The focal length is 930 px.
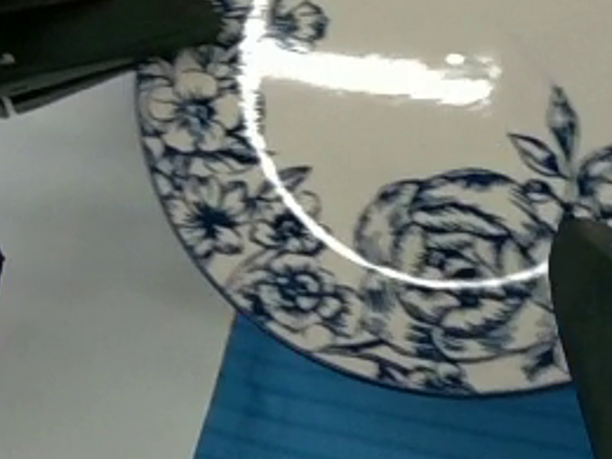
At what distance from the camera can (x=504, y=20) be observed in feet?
0.98

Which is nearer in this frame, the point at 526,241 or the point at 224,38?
the point at 526,241

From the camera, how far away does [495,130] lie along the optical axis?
29.2cm

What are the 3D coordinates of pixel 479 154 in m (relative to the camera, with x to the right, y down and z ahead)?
(0.054, -0.024, 0.292)

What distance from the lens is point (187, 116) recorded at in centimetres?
31.1

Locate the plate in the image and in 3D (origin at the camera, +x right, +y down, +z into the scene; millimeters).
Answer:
(488, 64), at (59, -53, 297)

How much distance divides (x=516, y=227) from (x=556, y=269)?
5.31 inches

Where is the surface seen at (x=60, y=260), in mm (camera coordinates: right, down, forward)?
(-125, 15, 474)

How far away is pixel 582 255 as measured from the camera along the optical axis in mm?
136

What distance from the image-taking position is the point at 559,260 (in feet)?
0.49

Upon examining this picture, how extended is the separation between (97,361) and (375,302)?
0.682ft

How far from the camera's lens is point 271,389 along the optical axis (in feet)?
1.36

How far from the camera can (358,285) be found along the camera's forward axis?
289 millimetres

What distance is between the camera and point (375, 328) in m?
0.28

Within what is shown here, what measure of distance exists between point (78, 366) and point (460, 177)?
9.40 inches

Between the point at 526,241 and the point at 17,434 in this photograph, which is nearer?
the point at 526,241

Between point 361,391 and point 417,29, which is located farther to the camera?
point 361,391

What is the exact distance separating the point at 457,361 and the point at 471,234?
1.54 inches
